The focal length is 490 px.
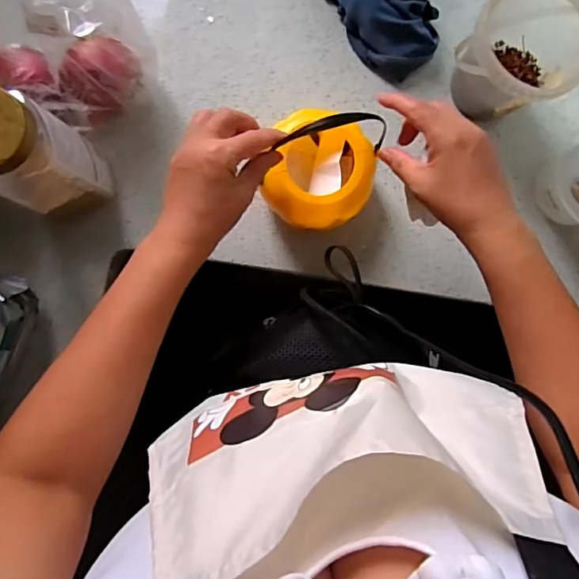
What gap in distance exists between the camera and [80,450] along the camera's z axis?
0.345 m

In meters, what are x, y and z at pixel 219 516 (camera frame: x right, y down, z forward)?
(-0.032, 0.105, 0.247)

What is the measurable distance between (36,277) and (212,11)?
364mm

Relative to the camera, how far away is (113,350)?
0.365 m

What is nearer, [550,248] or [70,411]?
[70,411]

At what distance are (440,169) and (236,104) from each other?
0.288 metres

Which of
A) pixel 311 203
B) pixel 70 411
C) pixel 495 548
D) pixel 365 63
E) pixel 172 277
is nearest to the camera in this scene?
pixel 495 548

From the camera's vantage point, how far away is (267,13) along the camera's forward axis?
56.0 centimetres

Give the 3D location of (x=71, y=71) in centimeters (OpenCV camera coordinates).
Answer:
(-20.4, -20.6, 45.5)

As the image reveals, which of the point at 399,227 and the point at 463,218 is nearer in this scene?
the point at 463,218

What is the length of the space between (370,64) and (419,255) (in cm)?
23.5

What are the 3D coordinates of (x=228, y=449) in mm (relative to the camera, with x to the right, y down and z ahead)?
(-33, 87, 288)

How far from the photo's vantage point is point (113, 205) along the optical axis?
0.551 meters

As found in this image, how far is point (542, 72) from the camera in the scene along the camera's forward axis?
0.522 m

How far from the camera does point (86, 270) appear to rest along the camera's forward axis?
0.561m

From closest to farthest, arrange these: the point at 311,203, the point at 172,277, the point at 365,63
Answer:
the point at 172,277 → the point at 311,203 → the point at 365,63

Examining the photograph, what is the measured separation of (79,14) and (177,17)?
0.180 metres

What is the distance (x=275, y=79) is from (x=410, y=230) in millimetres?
240

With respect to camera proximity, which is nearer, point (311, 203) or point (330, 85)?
point (311, 203)

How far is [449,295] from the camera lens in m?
0.577

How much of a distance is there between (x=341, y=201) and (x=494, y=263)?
0.174 m

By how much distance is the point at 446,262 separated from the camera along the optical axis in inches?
22.65

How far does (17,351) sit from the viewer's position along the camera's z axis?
54.5 cm
